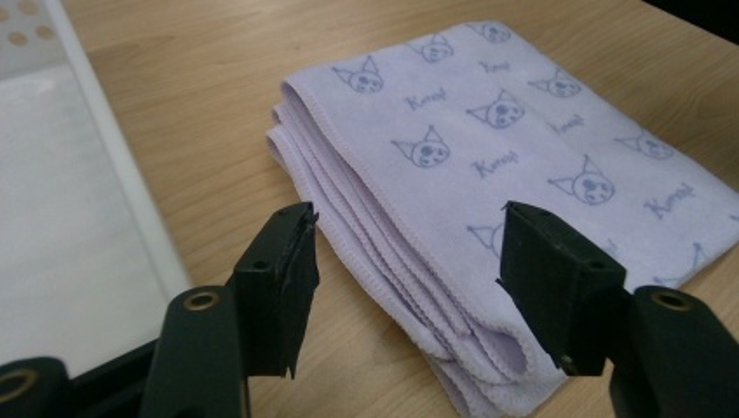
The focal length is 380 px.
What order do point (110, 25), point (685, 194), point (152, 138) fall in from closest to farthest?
point (685, 194)
point (152, 138)
point (110, 25)

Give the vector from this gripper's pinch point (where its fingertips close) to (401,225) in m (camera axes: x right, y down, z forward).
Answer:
(0.004, 0.000, 0.051)

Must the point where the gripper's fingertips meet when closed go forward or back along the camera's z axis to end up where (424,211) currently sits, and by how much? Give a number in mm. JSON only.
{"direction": "forward", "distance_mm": 56}

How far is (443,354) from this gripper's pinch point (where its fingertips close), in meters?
0.055

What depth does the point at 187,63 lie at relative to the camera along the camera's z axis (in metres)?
0.267

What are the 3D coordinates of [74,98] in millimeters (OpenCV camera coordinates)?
(-189, -71, 239)

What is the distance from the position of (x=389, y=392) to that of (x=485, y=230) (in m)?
0.078

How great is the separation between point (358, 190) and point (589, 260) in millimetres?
119

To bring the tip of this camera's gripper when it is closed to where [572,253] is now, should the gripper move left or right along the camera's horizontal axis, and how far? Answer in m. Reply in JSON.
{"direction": "right", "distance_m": 0.030}

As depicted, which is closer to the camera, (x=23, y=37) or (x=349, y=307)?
(x=349, y=307)

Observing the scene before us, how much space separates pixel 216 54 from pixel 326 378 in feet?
0.781

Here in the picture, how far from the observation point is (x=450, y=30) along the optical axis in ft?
0.796

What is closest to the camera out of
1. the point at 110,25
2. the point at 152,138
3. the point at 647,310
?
the point at 647,310

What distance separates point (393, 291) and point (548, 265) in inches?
3.28

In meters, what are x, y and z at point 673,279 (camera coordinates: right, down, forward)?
(0.126, 0.029, 0.156)

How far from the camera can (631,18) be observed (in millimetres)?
330

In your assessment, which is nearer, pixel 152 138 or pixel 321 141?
pixel 321 141

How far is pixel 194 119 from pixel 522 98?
7.83 inches

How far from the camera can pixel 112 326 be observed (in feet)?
0.521

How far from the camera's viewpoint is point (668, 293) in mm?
66

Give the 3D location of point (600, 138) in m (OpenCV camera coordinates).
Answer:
(0.123, -0.038, 0.201)

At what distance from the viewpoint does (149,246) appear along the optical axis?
0.090 metres

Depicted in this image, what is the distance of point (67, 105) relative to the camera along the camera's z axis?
23.5cm

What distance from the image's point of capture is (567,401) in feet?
0.489

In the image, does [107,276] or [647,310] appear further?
[107,276]

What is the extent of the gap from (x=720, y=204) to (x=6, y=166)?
365mm

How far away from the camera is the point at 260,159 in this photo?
0.712 ft
